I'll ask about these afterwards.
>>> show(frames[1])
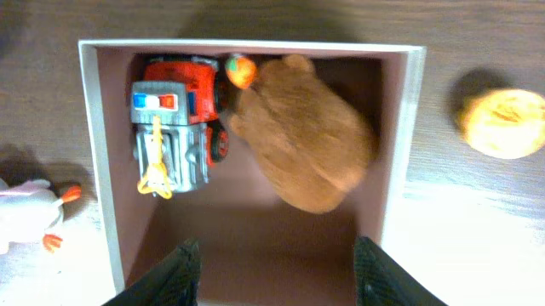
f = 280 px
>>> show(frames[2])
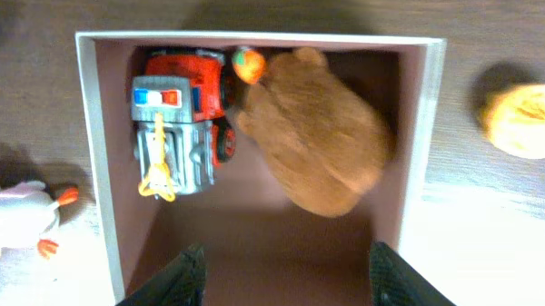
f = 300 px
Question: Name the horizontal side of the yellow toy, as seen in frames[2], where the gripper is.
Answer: Right

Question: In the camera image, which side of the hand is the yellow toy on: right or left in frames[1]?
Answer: Left

